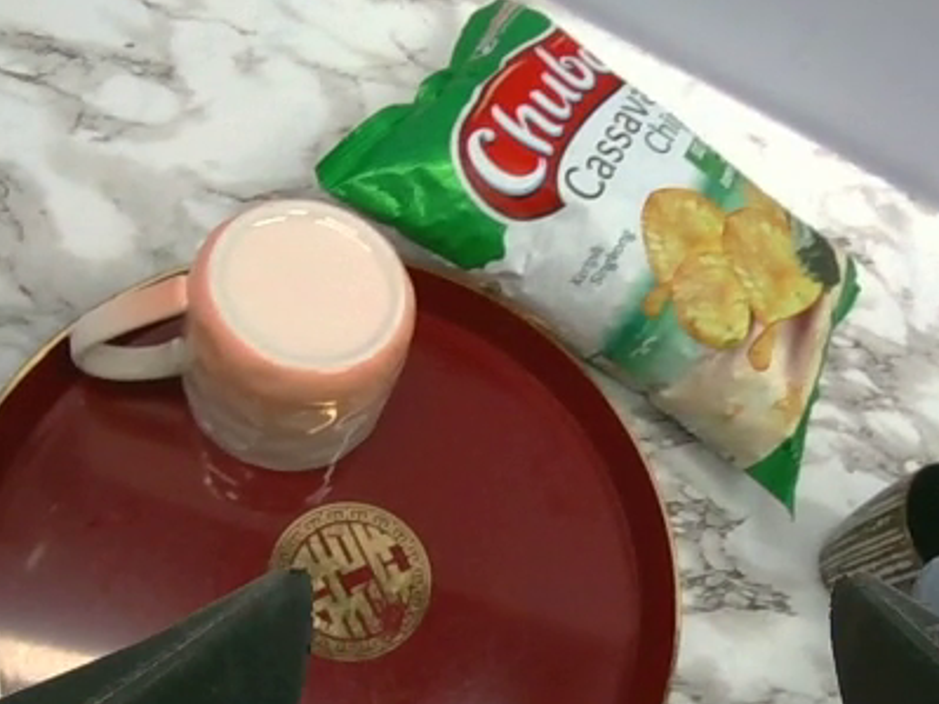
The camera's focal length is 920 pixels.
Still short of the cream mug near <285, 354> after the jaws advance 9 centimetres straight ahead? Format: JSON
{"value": true}
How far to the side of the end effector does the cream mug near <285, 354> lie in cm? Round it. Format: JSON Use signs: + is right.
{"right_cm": -11}
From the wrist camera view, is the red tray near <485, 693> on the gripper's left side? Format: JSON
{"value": true}
